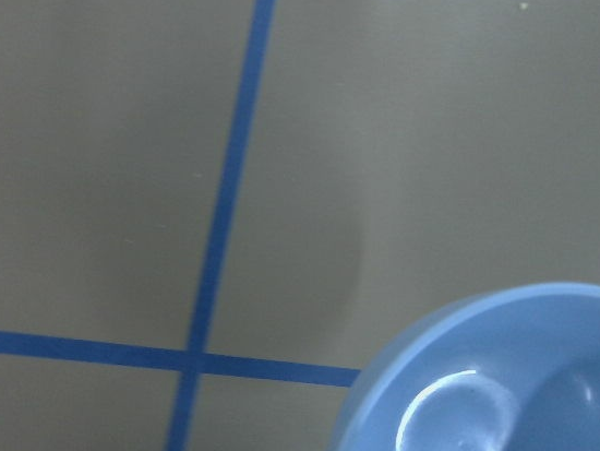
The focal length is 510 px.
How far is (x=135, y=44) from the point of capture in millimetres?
240

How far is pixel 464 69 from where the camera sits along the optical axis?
29.7 centimetres

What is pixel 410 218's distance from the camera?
28.7 cm

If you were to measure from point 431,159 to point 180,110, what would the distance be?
0.141 metres

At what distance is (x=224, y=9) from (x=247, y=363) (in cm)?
17.8

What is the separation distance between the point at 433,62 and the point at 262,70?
0.100 metres

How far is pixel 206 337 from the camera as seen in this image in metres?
0.251

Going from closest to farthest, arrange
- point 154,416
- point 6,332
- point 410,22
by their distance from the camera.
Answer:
point 6,332 < point 154,416 < point 410,22

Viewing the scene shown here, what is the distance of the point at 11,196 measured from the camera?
223 millimetres

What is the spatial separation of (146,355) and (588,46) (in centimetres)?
32.1

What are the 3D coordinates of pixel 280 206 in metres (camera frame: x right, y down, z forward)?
(-0.010, -0.010, 0.263)

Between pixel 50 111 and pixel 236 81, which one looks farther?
pixel 236 81

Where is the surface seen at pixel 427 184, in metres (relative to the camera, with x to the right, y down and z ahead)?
(0.072, -0.023, 0.290)

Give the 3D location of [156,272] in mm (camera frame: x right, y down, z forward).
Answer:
(-69, 23, 243)

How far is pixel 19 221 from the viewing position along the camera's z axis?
22.4cm

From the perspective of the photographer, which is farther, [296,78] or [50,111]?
[296,78]

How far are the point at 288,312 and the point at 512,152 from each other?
16.6 centimetres

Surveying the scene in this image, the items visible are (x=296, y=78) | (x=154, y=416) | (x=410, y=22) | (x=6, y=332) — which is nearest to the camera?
(x=6, y=332)

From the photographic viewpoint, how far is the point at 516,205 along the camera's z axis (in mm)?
309

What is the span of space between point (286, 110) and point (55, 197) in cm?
12.0

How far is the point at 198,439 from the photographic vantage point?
0.249m

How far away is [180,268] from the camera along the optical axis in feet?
0.809
